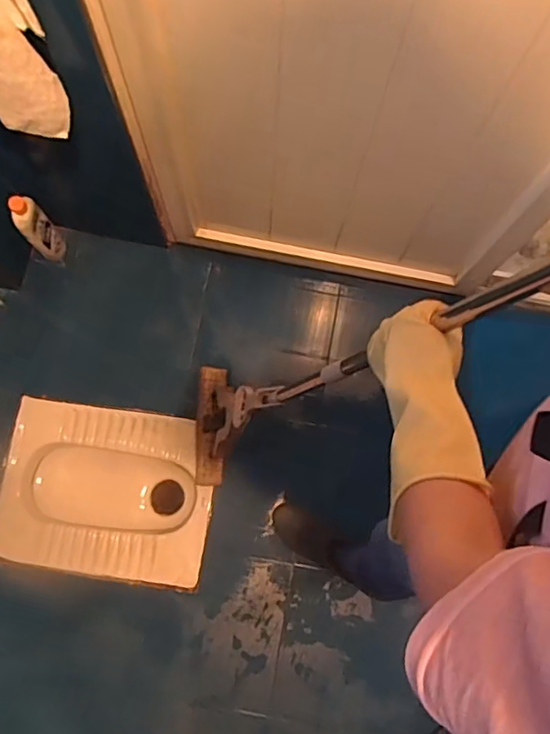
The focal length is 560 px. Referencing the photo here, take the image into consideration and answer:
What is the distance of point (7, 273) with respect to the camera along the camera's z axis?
1.367 metres

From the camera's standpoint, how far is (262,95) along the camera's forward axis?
93.3 cm

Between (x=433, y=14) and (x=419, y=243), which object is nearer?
(x=433, y=14)

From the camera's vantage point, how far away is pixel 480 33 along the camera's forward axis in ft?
2.437

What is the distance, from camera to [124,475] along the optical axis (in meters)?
1.388

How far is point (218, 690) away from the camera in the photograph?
118.5 cm

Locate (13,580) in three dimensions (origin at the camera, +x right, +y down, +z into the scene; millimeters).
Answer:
(-588, 484, 1232)

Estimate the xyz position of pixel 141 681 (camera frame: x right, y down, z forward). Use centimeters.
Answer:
(-29.2, 69.1, 118.2)

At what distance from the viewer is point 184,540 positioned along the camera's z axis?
1.273 m

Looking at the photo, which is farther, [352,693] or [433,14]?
[352,693]

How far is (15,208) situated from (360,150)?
712 mm

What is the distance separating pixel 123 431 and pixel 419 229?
32.44 inches

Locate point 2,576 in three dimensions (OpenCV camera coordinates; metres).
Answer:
(-0.614, 0.476, 1.234)

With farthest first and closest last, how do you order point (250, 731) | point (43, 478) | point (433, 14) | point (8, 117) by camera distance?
point (43, 478), point (250, 731), point (8, 117), point (433, 14)

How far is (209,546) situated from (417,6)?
3.483 ft

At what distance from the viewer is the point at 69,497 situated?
1.350m

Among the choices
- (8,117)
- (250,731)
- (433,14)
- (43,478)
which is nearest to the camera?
(433,14)

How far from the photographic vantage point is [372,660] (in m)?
1.184

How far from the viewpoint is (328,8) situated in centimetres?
75.3

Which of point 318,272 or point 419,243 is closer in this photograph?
point 419,243

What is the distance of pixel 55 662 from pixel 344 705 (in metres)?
0.641

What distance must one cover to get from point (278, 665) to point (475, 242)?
100.1 cm

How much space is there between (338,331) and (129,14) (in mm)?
877
